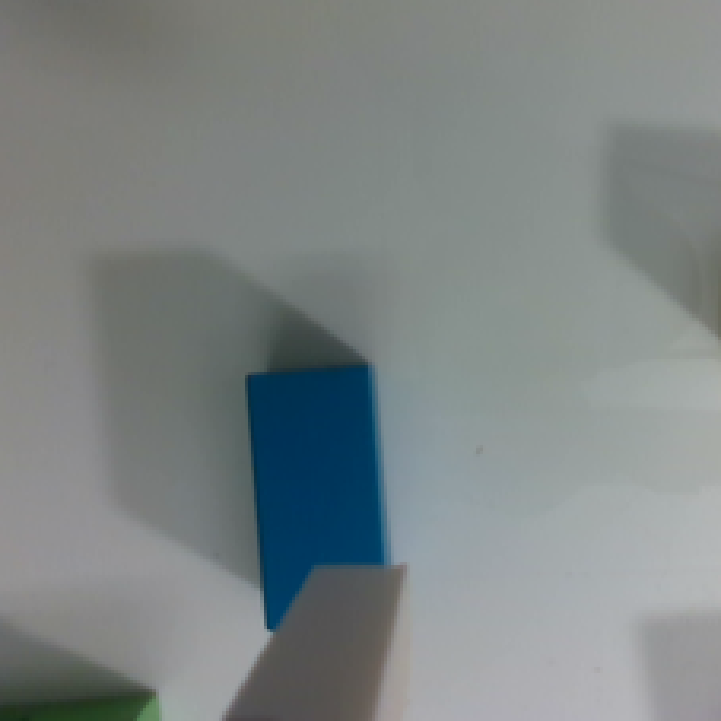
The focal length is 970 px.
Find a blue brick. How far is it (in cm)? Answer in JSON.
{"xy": [322, 516], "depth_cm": 22.5}
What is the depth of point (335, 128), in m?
0.251
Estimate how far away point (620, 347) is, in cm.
25.0
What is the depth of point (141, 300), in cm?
25.2
